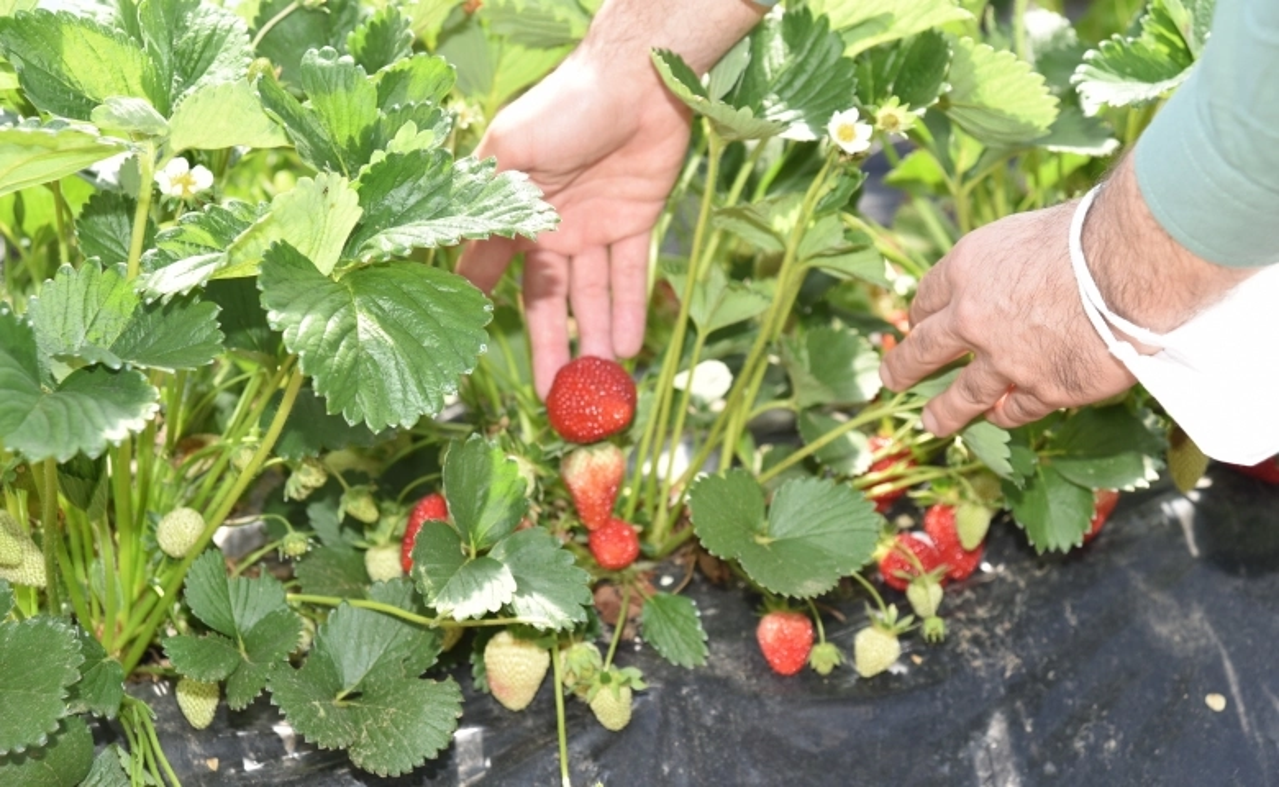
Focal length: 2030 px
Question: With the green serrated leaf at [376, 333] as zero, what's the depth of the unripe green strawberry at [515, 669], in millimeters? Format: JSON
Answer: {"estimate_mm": 129}

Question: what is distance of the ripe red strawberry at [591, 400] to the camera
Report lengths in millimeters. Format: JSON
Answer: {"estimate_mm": 921}

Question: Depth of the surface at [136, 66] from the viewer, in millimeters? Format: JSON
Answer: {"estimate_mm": 782}

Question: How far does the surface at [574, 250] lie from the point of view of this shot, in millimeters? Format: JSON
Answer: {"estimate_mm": 991}

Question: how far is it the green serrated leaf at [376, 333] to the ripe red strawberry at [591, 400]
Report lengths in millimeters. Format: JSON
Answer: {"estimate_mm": 179}

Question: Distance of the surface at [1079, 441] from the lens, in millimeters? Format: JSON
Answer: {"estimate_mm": 978}

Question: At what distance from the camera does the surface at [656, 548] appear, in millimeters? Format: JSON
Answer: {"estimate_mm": 981}

